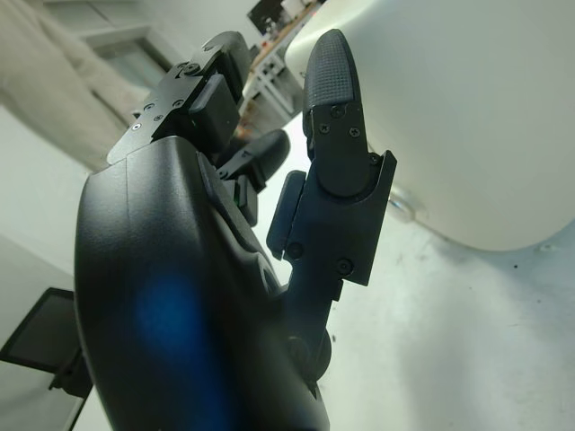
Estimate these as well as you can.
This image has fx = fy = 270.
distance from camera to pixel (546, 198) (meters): 0.083
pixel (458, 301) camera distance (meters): 0.103
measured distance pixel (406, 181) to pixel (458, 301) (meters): 0.051
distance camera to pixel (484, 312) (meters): 0.095
